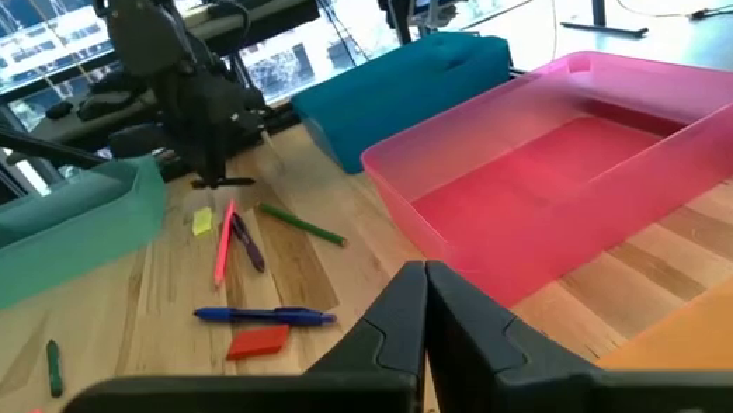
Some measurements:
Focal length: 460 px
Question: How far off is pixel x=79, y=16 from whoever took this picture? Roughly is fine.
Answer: 3.13 m

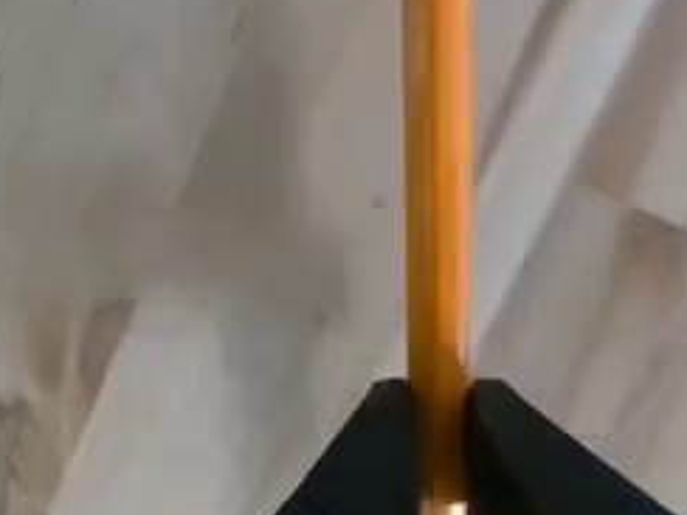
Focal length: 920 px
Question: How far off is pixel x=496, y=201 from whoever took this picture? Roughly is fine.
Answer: 0.12 m

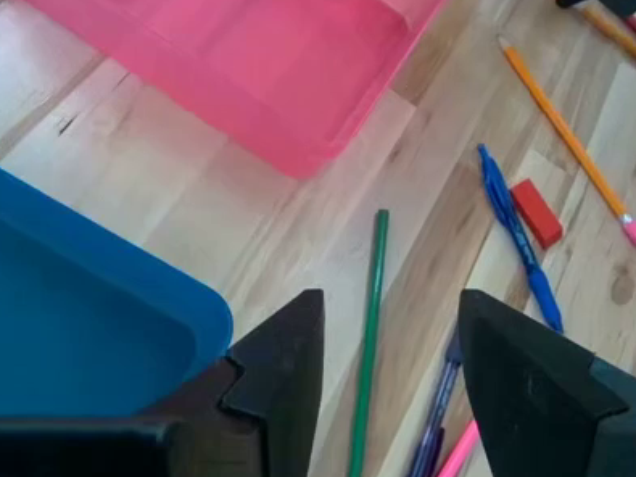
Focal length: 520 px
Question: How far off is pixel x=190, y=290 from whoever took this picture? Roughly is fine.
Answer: 0.24 m

